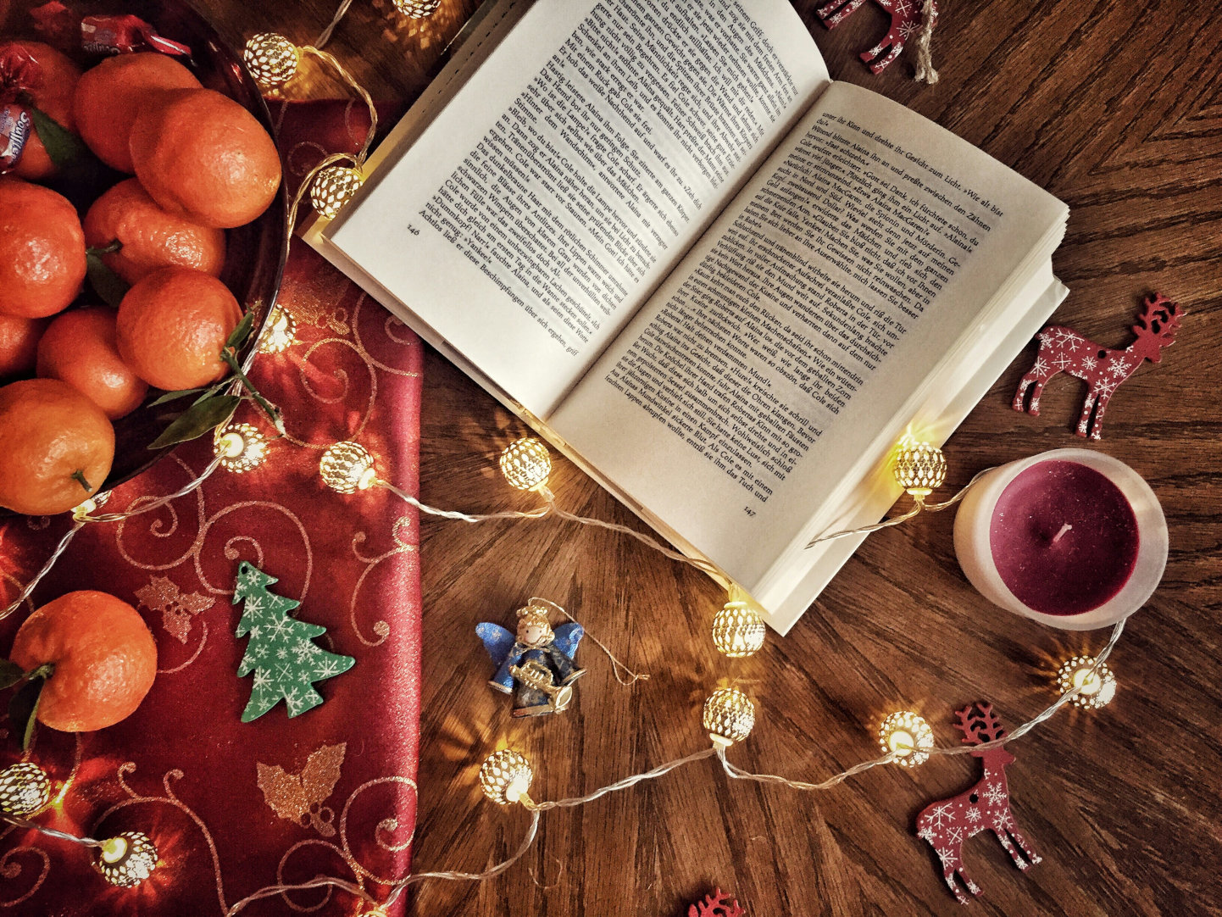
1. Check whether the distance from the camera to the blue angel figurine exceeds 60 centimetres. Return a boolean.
False
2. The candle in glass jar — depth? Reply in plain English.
The candle in glass jar has a depth from the camera of 41.0 centimetres.
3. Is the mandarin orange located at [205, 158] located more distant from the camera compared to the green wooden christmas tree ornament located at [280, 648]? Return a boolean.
False
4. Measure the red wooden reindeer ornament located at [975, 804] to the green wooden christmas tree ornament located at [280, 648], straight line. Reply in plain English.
The vector from the red wooden reindeer ornament located at [975, 804] to the green wooden christmas tree ornament located at [280, 648] has a length of 28.9 centimetres.
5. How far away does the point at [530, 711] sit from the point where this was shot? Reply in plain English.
The distance from the camera to the point at [530, 711] comes out to 42.0 centimetres.
